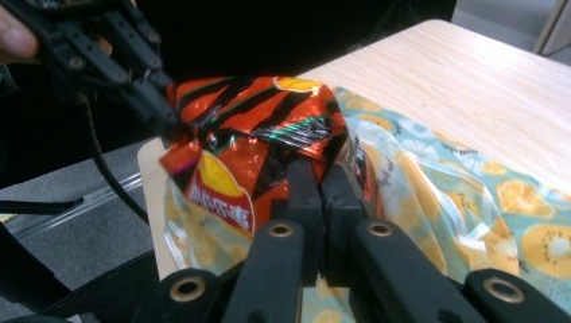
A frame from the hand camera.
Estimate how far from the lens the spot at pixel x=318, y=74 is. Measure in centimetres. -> approx. 47.9 centimetres
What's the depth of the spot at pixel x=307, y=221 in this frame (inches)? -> approx. 3.1 inches
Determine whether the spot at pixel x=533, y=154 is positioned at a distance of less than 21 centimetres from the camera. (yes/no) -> no
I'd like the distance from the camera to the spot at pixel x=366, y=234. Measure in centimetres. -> approx. 6.8 centimetres
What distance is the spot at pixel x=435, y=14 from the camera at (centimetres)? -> approx. 131.3 centimetres
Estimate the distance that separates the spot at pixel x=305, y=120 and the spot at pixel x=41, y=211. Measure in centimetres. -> approx. 161.1 centimetres
